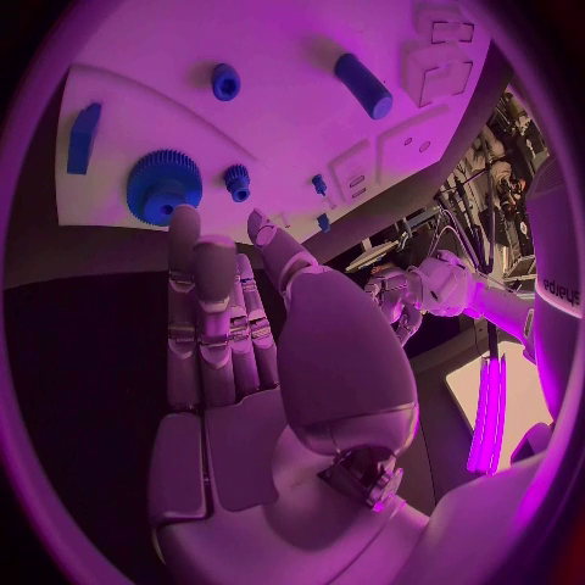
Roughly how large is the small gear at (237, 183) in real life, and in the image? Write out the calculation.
Real size ≈ 2.5 cm
Endpoints: (237, 165), (237, 201)
Apparent size = 201 - 165 = 36 px
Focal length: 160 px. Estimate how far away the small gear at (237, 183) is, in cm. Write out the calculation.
Distance from the camera = focal length × real size / apparent size = 160 × 2.5 / 36 = 11.1 cm
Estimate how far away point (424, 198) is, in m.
0.401
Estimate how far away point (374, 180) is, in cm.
20.9
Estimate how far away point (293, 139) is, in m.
0.111
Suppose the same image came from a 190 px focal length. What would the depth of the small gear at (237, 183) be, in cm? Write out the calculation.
Distance from the camera = focal length × real size / apparent size = 190 × 2.5 / 36 = 13.2 cm
